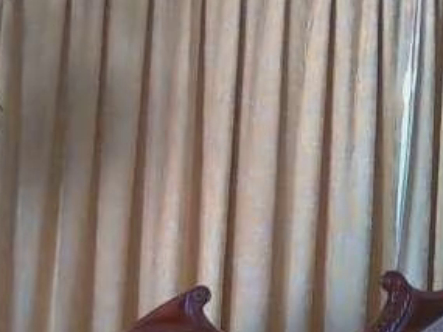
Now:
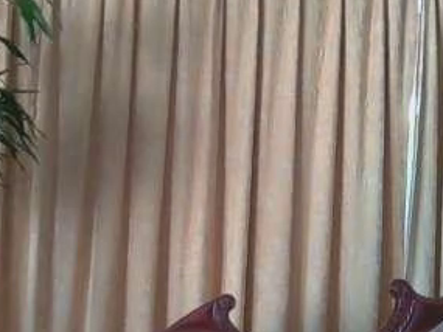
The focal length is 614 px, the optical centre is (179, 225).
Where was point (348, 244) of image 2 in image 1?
[336, 232]
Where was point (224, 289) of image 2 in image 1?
[200, 280]
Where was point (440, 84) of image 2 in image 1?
[438, 59]
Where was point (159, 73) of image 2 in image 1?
[132, 43]
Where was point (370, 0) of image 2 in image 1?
out of view
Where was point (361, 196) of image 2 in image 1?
[350, 180]
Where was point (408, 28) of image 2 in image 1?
out of view
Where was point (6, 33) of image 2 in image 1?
out of view
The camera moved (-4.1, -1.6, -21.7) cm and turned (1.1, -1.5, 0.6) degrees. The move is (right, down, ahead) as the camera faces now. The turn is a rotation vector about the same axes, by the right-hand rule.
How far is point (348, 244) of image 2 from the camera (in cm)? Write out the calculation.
Match in image 1: (336, 232)
Lens distortion: small
With the camera's turn undone = (336, 232) rotated by (-1.1, 1.5, -0.6) degrees = (353, 242)
Shift in x = 353 − 348 = 5 px, too small to triangulate
Estimated depth ≈ 249.5 cm
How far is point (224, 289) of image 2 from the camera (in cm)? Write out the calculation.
Match in image 1: (200, 280)
Lens distortion: small
With the camera's turn undone = (200, 280) rotated by (-1.1, 1.5, -0.6) degrees = (217, 292)
Shift in x = 217 − 224 = -7 px, too small to triangulate
Estimated depth ≈ 251.0 cm
